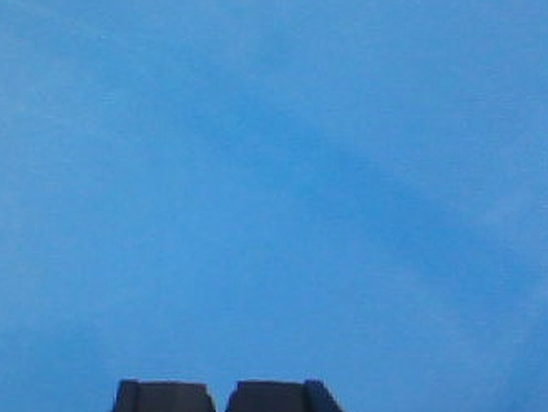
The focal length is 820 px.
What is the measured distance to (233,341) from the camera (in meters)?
0.215

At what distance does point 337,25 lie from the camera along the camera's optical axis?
0.778 feet

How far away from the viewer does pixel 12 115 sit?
21.9 cm

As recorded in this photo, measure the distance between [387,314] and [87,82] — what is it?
0.340 feet

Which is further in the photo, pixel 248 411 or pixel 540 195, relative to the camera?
pixel 540 195

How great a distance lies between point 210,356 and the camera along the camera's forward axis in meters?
0.214

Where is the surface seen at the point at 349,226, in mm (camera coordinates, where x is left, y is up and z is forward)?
(-20, -6, 224)

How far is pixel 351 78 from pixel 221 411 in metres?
0.099

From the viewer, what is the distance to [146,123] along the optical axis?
8.84 inches

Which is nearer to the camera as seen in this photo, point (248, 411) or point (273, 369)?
point (248, 411)

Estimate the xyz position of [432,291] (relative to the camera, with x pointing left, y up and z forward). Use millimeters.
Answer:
(-43, -23, 225)

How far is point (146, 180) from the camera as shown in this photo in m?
0.219

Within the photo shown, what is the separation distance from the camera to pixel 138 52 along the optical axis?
231 millimetres

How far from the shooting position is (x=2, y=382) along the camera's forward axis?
0.687ft

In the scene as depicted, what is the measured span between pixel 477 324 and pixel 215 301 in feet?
0.233

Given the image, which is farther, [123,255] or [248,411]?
[123,255]

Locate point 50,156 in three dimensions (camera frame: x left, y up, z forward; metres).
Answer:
(0.060, 0.013, 0.217)

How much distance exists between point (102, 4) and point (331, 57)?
0.220 ft

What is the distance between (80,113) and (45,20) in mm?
30

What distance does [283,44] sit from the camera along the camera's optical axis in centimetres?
23.6

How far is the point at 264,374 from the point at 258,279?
0.98 inches
